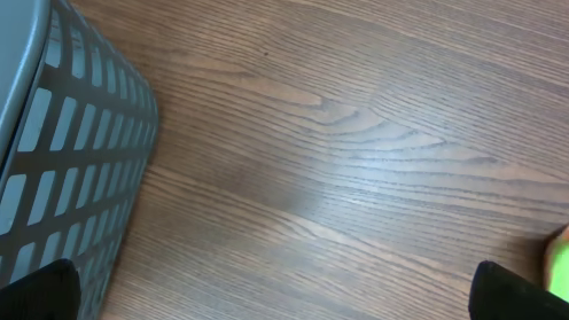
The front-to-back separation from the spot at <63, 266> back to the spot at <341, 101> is 0.30 metres.
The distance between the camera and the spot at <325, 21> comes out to 0.39 metres.
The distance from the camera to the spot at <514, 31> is 0.39 metres.
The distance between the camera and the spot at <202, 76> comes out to 0.39 metres.
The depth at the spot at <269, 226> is 0.39 metres.
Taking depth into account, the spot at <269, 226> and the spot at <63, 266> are 0.30 metres apart.
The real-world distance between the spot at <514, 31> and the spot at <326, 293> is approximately 0.33 metres.
